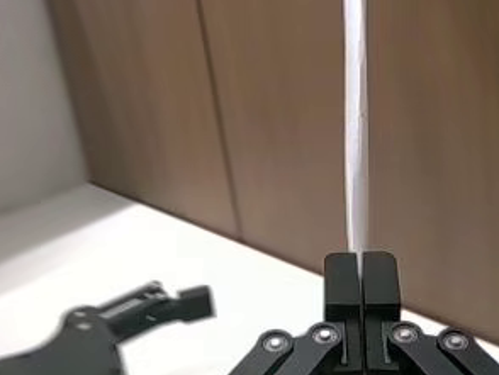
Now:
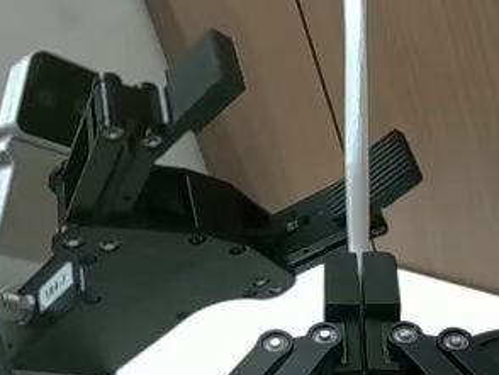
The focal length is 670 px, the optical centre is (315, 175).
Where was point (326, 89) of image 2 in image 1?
[213, 67]
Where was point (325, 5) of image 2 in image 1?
out of view
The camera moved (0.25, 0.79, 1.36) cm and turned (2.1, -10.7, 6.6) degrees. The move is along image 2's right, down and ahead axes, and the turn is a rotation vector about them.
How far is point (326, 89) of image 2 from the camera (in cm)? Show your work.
Match in image 1: (213, 67)
Lens distortion: small
Corrected for the turn = (213, 67) rotated by (-2.1, 10.7, -6.6) degrees = (329, 98)
Parallax in y = 98 - 89 = 9 px, too small to triangulate
Depth ≈ 65.2 cm
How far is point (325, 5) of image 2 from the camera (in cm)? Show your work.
Match in image 1: out of view, so can't triangulate
Depth ≈ 59.5 cm
